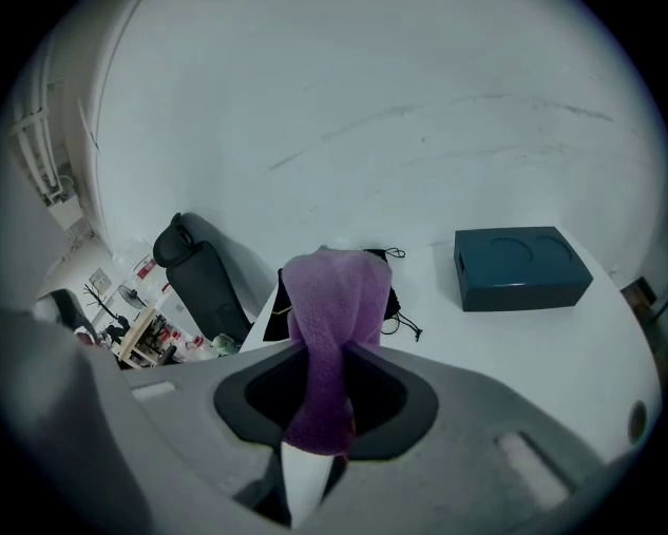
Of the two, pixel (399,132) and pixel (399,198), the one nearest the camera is pixel (399,132).
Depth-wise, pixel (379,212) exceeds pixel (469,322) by 13.9 cm.
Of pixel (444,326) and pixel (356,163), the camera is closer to pixel (444,326).
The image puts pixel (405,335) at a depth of 24.6 cm.
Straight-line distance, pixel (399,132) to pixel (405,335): 36.5 cm.
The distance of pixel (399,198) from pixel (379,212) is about 5.5 cm.
